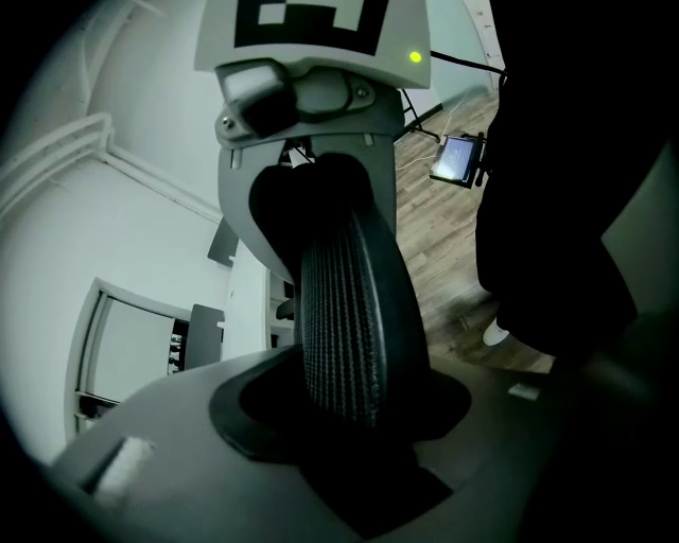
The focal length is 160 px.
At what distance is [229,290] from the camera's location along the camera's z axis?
1.18 m

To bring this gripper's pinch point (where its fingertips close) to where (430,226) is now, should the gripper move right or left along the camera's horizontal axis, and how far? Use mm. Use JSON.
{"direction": "right", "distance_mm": 690}

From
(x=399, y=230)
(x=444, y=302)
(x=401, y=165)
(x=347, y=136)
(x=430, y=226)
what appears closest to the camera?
(x=347, y=136)

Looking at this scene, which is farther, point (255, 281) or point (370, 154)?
point (255, 281)

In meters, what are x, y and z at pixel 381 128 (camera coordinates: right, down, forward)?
(0.031, -0.102, 0.093)

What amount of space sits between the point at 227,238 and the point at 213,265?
0.33 m

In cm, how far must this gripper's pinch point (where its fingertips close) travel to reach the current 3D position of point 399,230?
131.6

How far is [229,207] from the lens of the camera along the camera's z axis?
0.353 ft

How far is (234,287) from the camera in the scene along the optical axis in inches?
43.50

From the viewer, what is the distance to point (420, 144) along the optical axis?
1413 millimetres

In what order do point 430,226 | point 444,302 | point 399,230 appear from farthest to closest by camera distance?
point 399,230
point 430,226
point 444,302

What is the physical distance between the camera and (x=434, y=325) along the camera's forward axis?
2.877ft

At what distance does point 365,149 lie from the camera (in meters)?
0.10

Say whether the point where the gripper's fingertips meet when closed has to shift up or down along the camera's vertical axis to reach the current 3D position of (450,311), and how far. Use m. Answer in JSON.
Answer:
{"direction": "down", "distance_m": 0.209}

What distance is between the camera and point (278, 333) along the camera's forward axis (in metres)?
1.63

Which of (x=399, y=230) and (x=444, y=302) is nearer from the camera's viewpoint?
(x=444, y=302)

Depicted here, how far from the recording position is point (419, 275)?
3.436ft

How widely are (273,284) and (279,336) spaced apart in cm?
61.7

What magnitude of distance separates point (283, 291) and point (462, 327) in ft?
5.35

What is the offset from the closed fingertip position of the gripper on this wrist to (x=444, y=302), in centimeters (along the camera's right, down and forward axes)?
(65.1, 16.2, 77.5)

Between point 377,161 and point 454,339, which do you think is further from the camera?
point 454,339

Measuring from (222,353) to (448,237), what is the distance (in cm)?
178.8

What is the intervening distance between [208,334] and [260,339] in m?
0.60

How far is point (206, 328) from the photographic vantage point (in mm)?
891

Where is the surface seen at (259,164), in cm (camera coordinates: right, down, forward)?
(-5.8, -7.6, 9.8)

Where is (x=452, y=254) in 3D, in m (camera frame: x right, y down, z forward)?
(0.764, -0.097, 0.941)

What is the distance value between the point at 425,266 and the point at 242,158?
3.812 feet
